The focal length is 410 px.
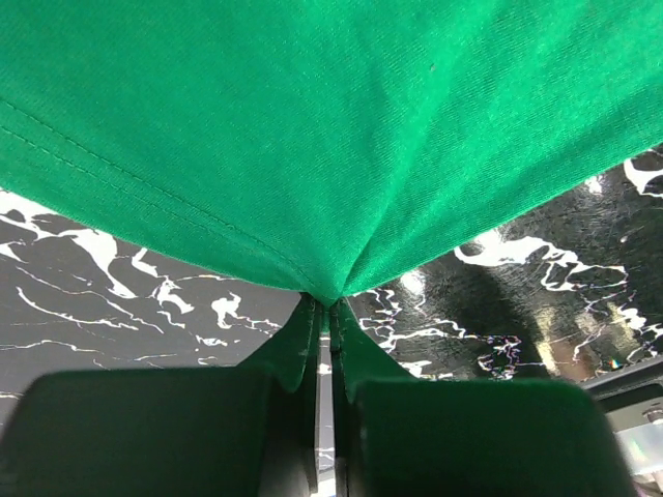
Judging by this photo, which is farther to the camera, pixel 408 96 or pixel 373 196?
pixel 373 196

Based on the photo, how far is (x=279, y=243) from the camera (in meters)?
0.124

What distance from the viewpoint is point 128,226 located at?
112 millimetres

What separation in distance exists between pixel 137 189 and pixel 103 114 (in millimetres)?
21

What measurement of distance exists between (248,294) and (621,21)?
0.413 ft

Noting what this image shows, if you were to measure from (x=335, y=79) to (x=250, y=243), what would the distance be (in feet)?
0.182

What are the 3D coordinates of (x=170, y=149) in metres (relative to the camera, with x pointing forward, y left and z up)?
(0.097, 0.039, 0.025)

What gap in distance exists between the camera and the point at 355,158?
103mm

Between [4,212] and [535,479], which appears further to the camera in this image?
[4,212]

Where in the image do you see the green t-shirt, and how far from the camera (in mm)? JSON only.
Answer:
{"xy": [342, 124], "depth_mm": 96}

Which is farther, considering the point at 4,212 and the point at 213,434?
the point at 4,212

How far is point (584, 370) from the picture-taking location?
0.803 feet

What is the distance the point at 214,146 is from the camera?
0.321 feet

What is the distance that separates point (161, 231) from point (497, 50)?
3.82 inches

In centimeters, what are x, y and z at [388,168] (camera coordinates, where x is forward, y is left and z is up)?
(10.6, -1.5, 2.2)

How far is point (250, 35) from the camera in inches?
3.18

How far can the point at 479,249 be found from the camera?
0.139 metres

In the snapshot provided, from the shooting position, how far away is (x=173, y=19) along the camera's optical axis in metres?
0.077
